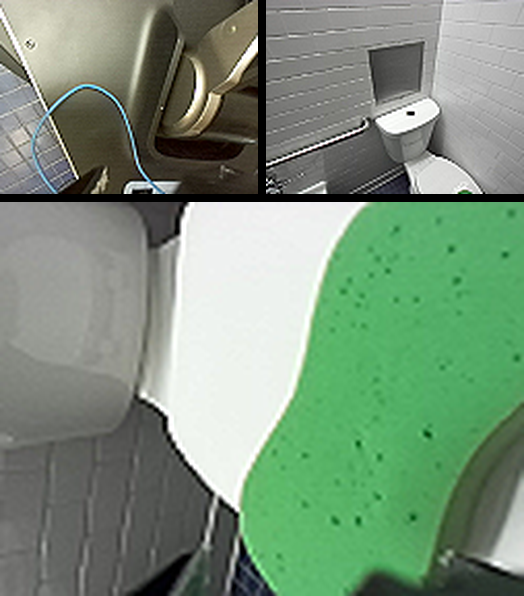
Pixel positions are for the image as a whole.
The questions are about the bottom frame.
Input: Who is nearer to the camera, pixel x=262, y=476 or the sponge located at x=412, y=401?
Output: the sponge located at x=412, y=401
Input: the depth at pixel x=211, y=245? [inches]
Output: 15.2 inches
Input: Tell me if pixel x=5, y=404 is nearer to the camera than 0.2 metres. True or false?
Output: false
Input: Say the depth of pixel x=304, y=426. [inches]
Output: 8.4 inches
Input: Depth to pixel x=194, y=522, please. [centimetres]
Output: 91.7 centimetres
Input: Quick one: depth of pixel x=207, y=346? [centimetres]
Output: 40.0 centimetres
